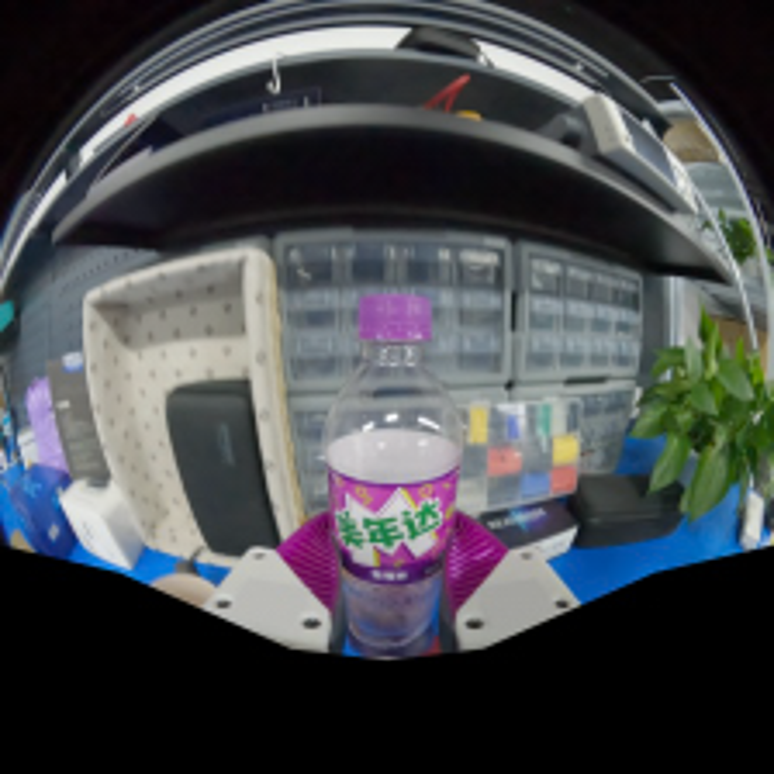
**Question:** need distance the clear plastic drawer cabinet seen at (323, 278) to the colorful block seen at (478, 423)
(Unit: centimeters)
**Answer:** 23.6

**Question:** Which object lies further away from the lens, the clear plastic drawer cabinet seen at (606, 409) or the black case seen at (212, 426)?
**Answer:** clear plastic drawer cabinet

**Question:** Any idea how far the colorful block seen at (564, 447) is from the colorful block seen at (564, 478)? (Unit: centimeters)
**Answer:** 4.3

